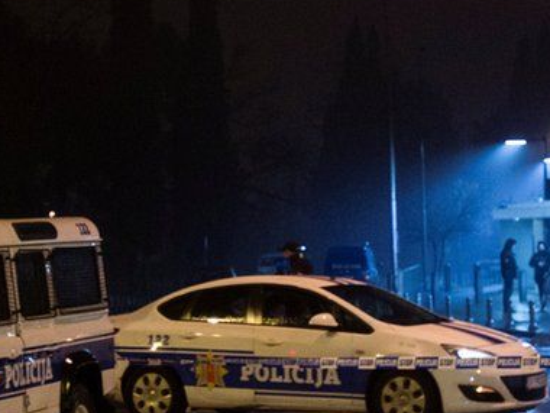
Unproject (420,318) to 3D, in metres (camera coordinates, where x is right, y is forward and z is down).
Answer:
(1.51, 16.44, 1.16)

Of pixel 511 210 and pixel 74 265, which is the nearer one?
pixel 74 265

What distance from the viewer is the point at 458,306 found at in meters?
48.1

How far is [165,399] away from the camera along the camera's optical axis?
1634cm

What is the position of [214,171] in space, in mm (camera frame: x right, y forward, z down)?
(-3073, 79291, -1776)

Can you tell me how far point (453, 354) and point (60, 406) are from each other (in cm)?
488

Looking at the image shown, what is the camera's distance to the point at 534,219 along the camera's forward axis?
195ft

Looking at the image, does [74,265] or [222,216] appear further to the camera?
[222,216]

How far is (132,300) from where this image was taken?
198 ft

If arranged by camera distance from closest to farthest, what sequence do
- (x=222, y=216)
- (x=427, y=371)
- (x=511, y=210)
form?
(x=427, y=371) → (x=511, y=210) → (x=222, y=216)

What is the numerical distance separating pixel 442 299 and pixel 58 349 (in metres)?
41.8

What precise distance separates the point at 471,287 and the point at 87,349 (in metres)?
57.7

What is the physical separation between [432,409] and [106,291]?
3765mm

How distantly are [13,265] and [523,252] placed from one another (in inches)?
2169

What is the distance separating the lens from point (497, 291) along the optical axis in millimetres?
60338

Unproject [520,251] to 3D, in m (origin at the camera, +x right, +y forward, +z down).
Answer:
(10.17, 66.02, 1.86)

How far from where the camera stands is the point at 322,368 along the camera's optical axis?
15.8 m

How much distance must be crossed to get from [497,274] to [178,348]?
59.6 meters

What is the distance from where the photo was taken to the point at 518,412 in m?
15.9

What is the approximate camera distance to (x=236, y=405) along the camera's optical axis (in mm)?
16231

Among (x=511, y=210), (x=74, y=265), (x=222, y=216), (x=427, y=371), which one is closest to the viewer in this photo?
(x=74, y=265)

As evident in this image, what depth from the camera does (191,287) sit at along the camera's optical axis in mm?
17043
